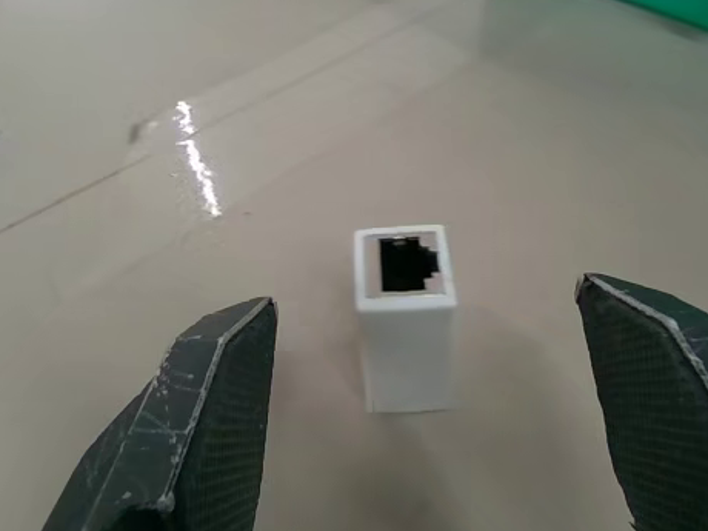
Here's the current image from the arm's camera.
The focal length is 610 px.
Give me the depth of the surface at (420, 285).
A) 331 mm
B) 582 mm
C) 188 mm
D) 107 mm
D)
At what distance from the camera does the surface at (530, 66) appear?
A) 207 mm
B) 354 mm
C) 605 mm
A)
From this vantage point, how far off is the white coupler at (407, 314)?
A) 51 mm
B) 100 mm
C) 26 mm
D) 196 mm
B)
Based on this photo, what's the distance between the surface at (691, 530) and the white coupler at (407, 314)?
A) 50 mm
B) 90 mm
A)
